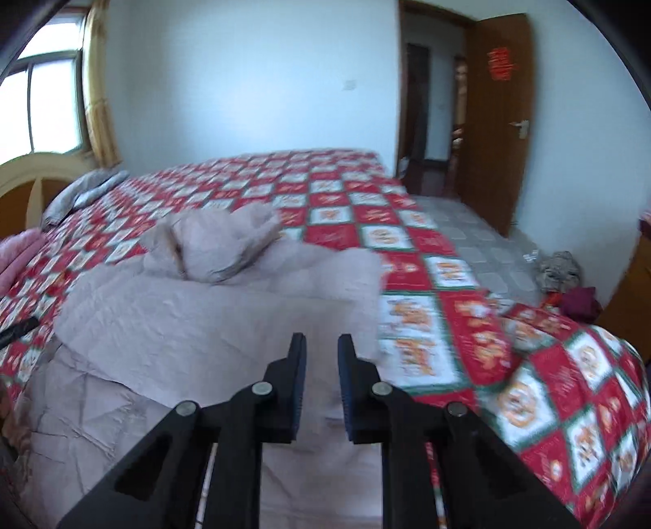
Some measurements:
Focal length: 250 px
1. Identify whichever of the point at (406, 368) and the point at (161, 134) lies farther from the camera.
The point at (161, 134).
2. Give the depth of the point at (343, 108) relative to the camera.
1673mm.
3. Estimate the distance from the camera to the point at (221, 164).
1032mm.
